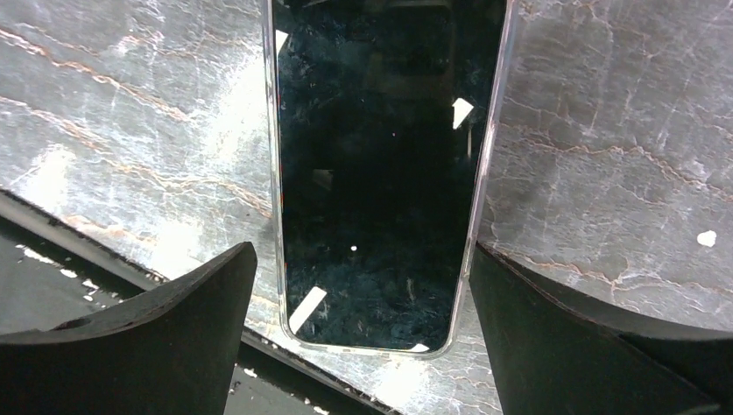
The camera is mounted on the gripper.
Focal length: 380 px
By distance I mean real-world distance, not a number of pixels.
Input: How far is pixel [562, 52] located from pixel [378, 318]?
Output: 118mm
Input: What's the camera depth reading for pixel [336, 16]?
Output: 113mm
Input: Range to pixel [562, 52]?
Output: 122mm
Input: Along the viewing direction, how far away is pixel [261, 104]?
Output: 137mm
Input: How much distance separates the camera from pixel [269, 298]?
Output: 170mm
Input: Range to pixel [81, 191]?
Output: 156mm
Input: I'm checking: pixel [182, 216] further than 80mm from the camera? Yes or no?
Output: yes
Input: the depth at pixel [378, 318]?
Output: 157mm
